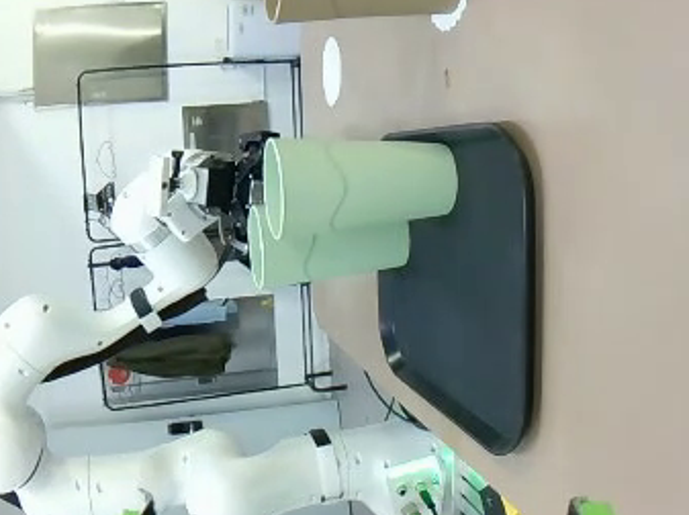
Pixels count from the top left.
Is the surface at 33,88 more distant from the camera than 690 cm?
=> no
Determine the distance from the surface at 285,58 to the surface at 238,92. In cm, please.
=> It's about 34.5 cm.
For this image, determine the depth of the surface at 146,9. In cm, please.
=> 408.5 cm, roughly.
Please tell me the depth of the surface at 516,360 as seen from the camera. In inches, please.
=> Somewhere near 22.0 in.
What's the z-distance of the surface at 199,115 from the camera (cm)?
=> Roughly 425.6 cm.
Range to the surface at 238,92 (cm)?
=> About 429.9 cm from the camera.
